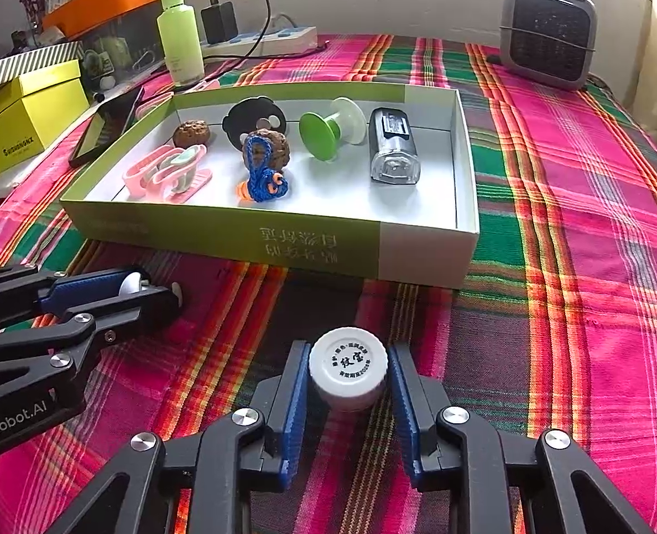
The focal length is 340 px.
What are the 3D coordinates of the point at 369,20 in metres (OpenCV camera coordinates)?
(0.069, -0.446, 0.495)

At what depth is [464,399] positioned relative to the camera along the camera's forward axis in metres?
0.113

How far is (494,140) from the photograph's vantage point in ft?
0.720

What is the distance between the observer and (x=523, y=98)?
275 millimetres

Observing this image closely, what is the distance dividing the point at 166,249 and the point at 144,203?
3.4 centimetres

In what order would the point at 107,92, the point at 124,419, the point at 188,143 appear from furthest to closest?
the point at 107,92 > the point at 188,143 > the point at 124,419

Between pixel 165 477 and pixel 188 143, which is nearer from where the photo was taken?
pixel 165 477

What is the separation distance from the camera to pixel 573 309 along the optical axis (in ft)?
0.419

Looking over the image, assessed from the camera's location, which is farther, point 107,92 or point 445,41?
point 107,92

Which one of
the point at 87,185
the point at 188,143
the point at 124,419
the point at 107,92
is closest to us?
the point at 124,419

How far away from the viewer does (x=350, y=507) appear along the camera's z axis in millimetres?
93

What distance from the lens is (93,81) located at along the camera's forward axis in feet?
1.584

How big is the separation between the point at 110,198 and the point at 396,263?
0.209m

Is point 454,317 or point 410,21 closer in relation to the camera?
point 454,317

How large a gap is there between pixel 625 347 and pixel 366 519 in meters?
0.136

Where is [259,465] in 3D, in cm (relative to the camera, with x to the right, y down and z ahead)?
(-1.6, 4.5, 6.7)

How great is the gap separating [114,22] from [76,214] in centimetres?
52.0

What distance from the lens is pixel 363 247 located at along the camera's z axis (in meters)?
0.135

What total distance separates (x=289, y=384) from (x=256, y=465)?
0.097 ft

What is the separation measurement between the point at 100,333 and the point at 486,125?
11.12 inches

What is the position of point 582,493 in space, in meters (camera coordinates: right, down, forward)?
(0.054, 0.049, 0.045)

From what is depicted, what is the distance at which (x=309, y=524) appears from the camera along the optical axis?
9.1 cm

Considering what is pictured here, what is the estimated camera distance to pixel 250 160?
0.177 meters
